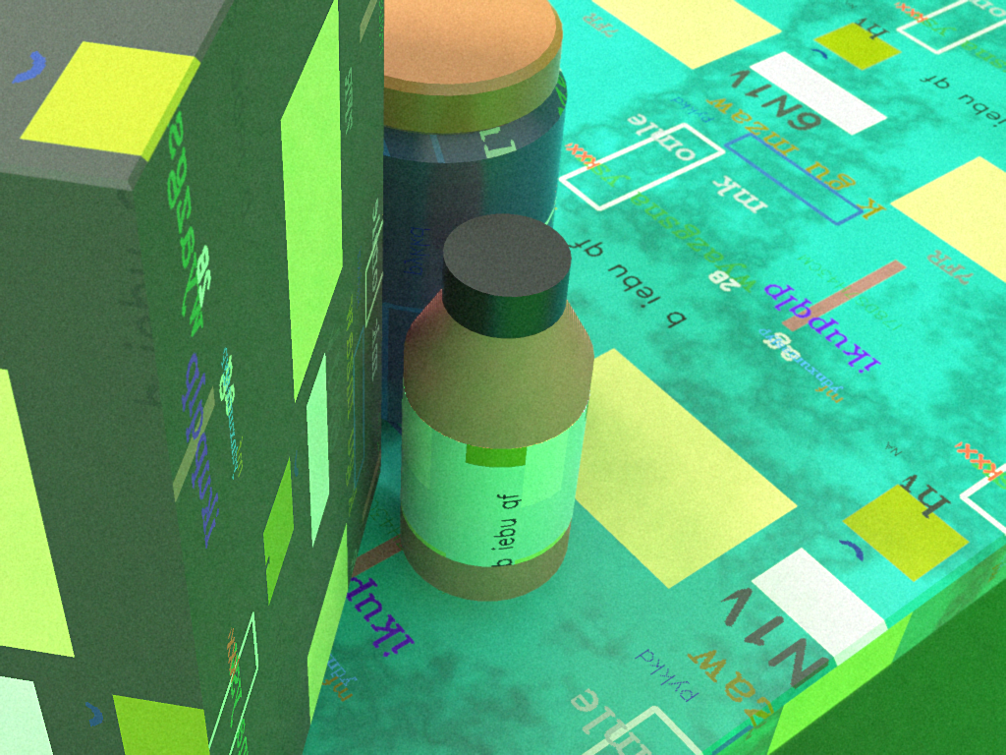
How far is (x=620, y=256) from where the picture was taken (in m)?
0.513

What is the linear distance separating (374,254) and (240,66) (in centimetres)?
14.8

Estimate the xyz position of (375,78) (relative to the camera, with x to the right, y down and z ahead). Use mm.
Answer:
(-28, -66, 331)

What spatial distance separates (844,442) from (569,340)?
0.435 feet

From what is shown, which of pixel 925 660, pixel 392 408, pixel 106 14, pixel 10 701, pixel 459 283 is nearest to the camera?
pixel 106 14

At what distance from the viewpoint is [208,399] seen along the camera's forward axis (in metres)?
0.228

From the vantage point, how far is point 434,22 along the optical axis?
15.18 inches

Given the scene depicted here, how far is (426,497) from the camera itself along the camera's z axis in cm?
38.6

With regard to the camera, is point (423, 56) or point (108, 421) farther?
point (423, 56)

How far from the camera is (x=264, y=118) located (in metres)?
0.237

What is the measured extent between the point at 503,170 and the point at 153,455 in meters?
0.191

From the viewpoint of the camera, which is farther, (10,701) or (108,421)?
(10,701)

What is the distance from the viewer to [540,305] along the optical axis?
0.346m

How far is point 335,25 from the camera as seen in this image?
0.918 feet

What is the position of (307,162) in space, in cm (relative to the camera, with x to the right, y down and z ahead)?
(-3.5, -3.9, 27.4)

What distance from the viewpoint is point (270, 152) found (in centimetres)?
24.4

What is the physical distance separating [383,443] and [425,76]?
0.122m
